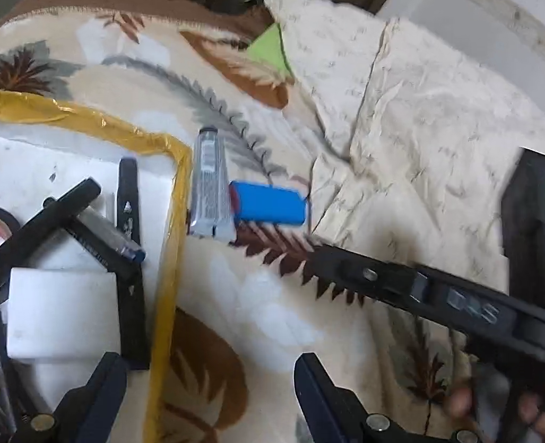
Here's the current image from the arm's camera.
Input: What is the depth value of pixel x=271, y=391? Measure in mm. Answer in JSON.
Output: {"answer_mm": 195}
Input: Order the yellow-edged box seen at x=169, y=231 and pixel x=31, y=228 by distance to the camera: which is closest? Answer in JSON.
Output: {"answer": "pixel x=31, y=228"}
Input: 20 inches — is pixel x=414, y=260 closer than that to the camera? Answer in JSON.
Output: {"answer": true}
